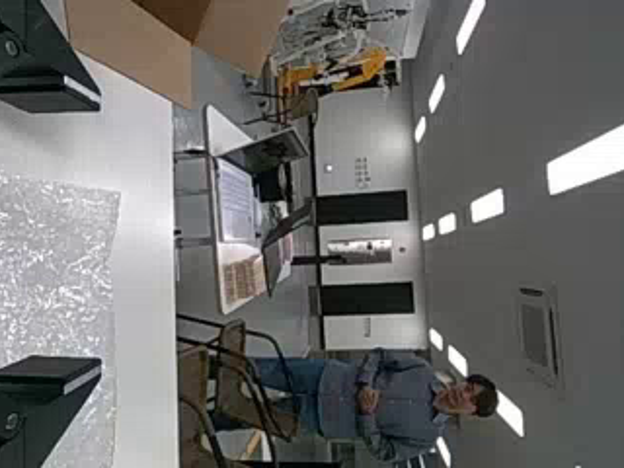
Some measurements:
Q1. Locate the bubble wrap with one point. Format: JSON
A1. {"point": [26, 258]}

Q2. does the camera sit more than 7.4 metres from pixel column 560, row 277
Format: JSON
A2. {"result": false}

